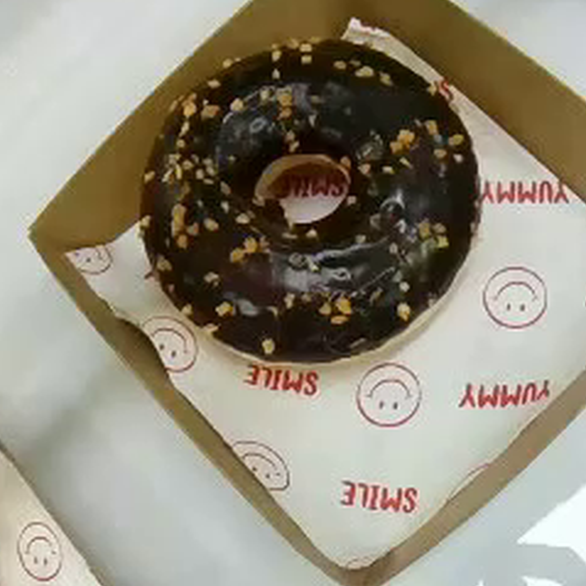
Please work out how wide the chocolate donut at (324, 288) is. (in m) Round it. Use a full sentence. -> The width of the chocolate donut at (324, 288) is 0.09 m.
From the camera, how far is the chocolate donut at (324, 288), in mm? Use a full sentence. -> The estimated depth of the chocolate donut at (324, 288) from the camera is 220 mm.
